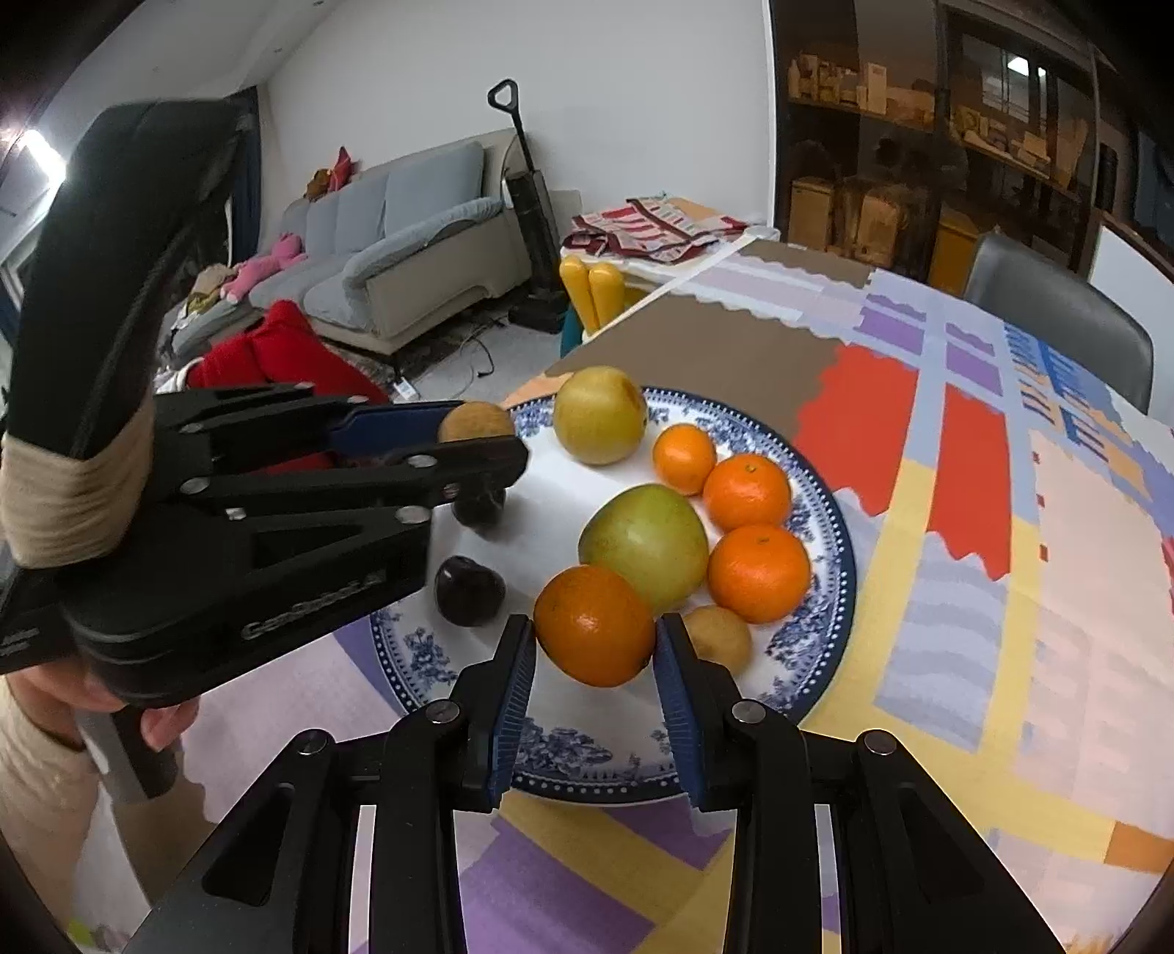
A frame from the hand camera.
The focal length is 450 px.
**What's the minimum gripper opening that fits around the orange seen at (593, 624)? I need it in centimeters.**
Probably around 3.4 cm.

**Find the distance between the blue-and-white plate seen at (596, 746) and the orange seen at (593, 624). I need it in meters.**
0.059 m or so.

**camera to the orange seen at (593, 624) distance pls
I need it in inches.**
Close to 4.3 in.

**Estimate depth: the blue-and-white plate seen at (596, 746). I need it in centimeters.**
Close to 13.8 cm.

